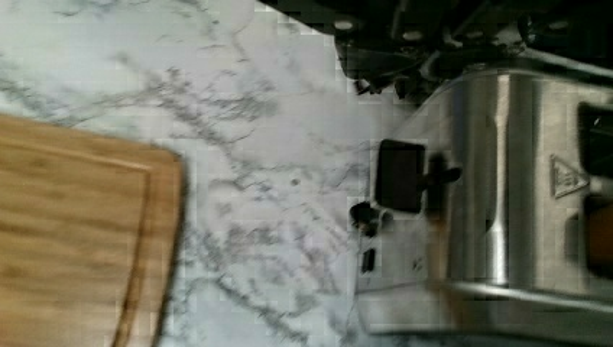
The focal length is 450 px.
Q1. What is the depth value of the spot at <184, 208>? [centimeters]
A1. ~36.9 cm

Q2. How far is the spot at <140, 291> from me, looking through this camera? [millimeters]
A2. ~328 mm

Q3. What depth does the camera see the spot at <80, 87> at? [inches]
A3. ~15.3 in

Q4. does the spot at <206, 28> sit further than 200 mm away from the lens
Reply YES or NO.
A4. YES

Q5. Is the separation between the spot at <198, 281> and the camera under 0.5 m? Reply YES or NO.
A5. YES

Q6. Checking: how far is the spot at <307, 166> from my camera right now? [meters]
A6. ~0.399 m

